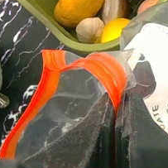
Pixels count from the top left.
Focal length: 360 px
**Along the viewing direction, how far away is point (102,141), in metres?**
About 0.099 m from the camera.

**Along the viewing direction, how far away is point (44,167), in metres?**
About 0.077 m from the camera.

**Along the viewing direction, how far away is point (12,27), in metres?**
About 0.724 m from the camera.

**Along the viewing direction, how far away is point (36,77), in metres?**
About 0.653 m from the camera.

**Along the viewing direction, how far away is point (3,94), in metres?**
About 0.656 m from the camera.

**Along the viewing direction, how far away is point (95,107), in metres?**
About 0.121 m from the camera.

